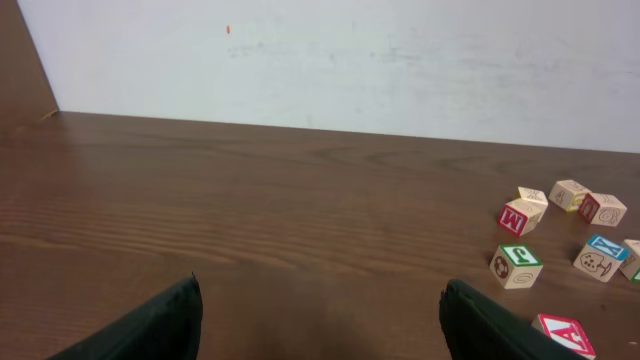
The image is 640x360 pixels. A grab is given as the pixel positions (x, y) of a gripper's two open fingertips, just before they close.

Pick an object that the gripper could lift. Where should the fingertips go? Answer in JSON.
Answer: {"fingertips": [[499, 207], [548, 228]]}

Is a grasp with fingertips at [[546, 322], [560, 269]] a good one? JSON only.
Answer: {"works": false, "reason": "misses"}

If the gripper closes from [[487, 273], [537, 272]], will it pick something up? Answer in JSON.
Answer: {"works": true}

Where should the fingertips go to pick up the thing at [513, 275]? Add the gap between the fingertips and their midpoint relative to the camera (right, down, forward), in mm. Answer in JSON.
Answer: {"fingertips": [[489, 255], [539, 291]], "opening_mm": 53, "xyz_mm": [188, 90, 317]}

